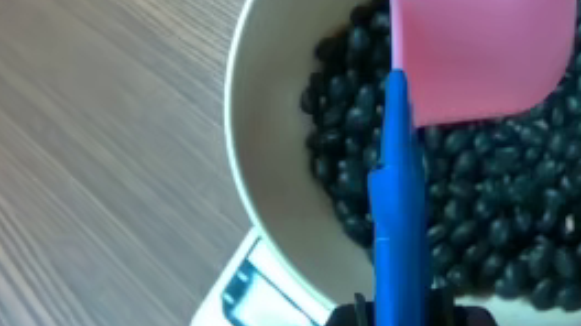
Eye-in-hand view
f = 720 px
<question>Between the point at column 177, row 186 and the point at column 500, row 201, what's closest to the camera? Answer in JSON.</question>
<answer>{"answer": "point at column 500, row 201"}</answer>
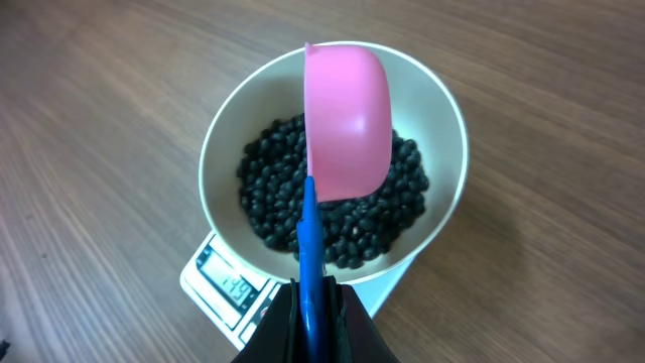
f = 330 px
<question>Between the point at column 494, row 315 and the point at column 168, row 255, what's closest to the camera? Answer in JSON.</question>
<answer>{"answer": "point at column 494, row 315"}</answer>
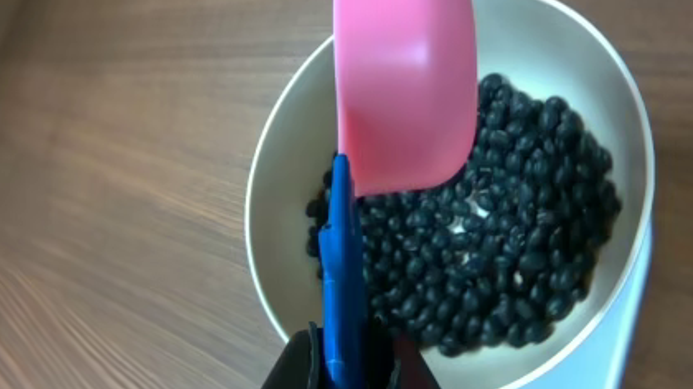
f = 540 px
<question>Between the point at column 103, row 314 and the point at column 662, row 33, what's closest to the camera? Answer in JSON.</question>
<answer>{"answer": "point at column 662, row 33"}</answer>
